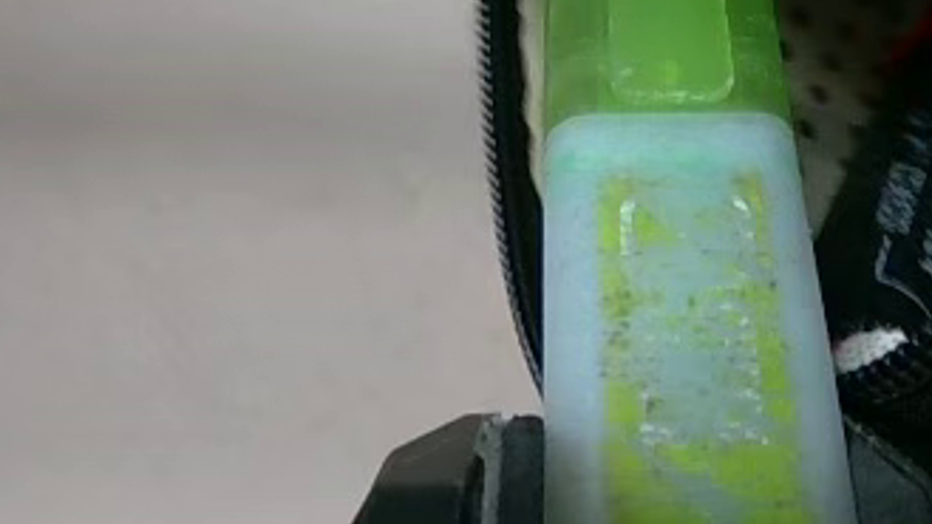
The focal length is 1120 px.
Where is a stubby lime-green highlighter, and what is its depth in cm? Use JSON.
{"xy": [706, 505], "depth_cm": 7.9}
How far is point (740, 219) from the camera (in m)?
0.093
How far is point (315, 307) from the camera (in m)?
0.199
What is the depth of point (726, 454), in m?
0.081
